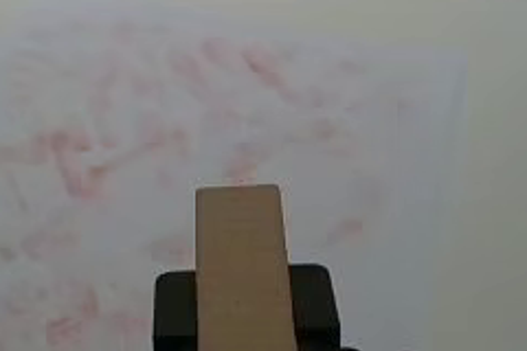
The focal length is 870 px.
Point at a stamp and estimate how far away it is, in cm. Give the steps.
Position in the image: (247, 303)
Endpoints: (195, 326), (294, 322)
Apparent size = √((294 - 195)² + (326 - 322)²) = 99 px
Actual size ≈ 1.7 cm
Distance = focal length · actual size / apparent size = 870 · 1.7 / 99 = 14.9 cm
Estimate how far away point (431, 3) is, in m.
0.421
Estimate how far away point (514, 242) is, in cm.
29.8
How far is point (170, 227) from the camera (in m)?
0.298
